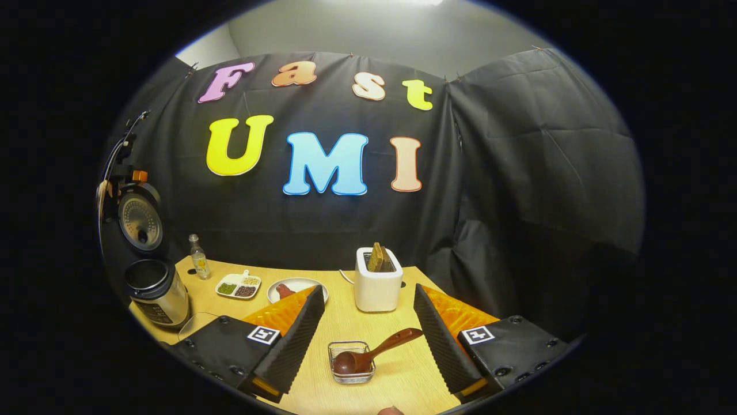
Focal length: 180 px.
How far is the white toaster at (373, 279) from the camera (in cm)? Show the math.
Actual size ≈ 12.4 cm
Edges: (354, 279), (402, 279)
Apparent size = 402 − 354 = 48 px
Distance from the camera = focal length × actual size / apparent size = 180 × 12.4 / 48 = 46.5 cm
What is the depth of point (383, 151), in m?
0.817
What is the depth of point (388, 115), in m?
0.817
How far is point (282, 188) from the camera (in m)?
0.702
